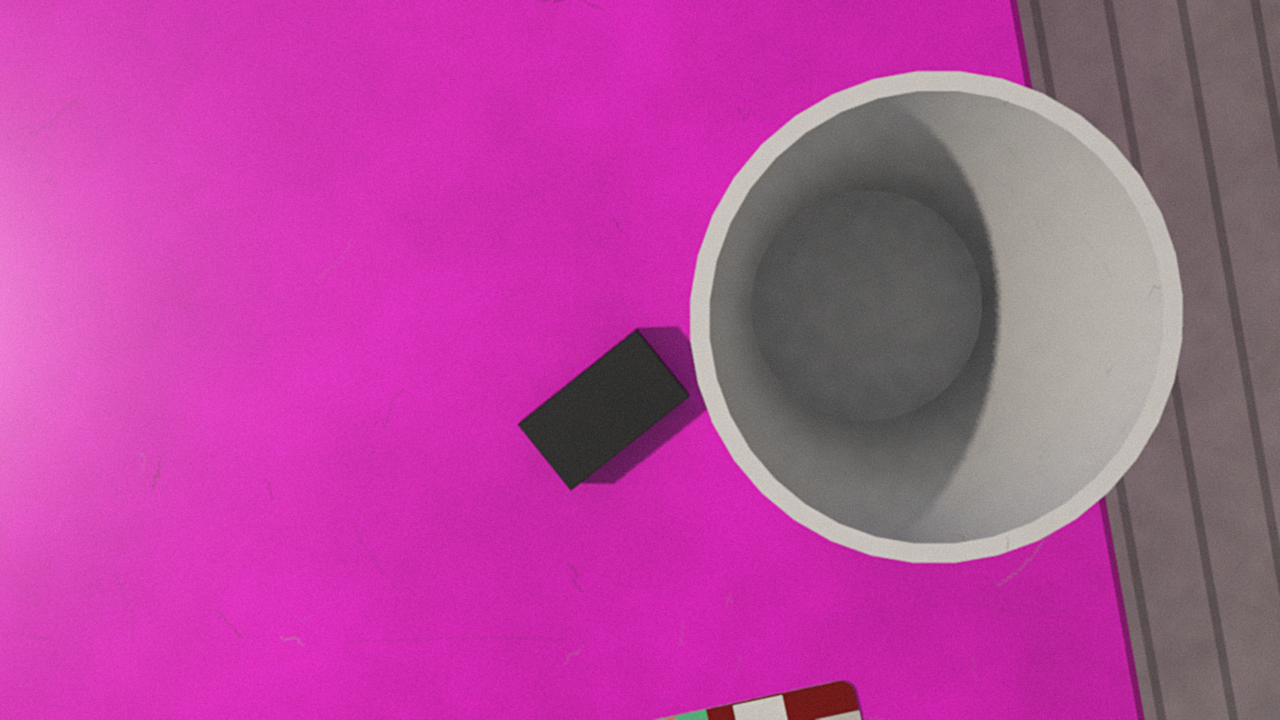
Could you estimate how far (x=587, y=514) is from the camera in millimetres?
352

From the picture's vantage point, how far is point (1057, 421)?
288 millimetres

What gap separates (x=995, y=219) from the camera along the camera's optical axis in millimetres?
318

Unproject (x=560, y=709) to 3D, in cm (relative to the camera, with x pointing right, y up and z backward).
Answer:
(-1.7, -7.5, -35.4)

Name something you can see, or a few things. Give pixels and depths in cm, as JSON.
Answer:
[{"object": "cup", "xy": [936, 316], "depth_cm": 34.5}]

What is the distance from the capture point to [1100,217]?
273 mm

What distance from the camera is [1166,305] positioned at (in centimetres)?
25.9

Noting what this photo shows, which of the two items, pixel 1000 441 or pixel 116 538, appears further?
pixel 116 538

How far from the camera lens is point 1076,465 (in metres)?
0.270

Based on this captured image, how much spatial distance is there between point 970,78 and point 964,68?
9.1 centimetres

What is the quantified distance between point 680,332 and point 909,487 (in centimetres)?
7.3

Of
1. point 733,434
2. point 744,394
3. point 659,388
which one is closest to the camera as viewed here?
point 733,434

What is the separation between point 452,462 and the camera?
351mm

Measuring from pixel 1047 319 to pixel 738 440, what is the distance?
0.259ft

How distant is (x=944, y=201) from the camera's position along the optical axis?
1.091ft

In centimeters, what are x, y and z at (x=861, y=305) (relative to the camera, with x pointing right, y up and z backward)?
(4.6, 1.1, -34.5)

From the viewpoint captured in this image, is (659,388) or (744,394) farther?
(659,388)

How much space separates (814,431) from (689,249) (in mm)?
51
